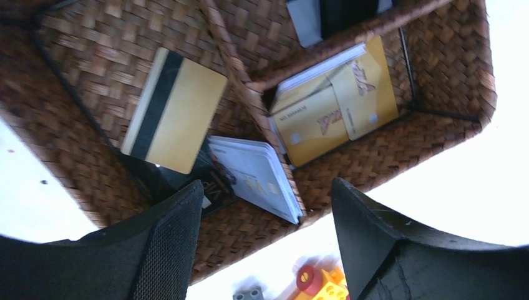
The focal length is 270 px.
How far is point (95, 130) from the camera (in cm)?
20.2
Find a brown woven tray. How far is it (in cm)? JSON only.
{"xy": [101, 37], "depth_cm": 18.9}
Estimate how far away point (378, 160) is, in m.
0.209
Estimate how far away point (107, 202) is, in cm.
16.7
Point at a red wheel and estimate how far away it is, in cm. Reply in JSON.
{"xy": [309, 282], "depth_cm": 27.4}
